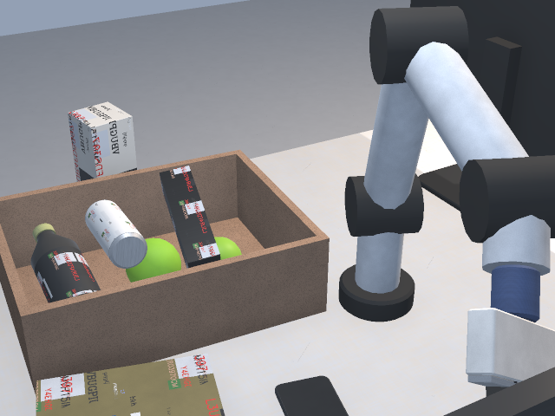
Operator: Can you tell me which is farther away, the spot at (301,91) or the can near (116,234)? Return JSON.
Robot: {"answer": "spot at (301,91)"}
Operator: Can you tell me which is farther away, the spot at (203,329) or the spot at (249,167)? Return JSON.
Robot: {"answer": "spot at (249,167)"}
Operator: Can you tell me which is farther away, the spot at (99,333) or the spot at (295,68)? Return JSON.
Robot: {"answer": "spot at (295,68)"}
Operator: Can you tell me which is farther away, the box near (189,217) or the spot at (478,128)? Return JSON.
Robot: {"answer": "box near (189,217)"}
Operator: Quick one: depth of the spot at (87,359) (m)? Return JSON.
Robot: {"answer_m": 0.993}
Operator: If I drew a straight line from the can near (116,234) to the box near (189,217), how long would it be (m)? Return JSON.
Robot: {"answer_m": 0.106}
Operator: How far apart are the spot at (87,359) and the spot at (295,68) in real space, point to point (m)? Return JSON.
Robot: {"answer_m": 3.838}
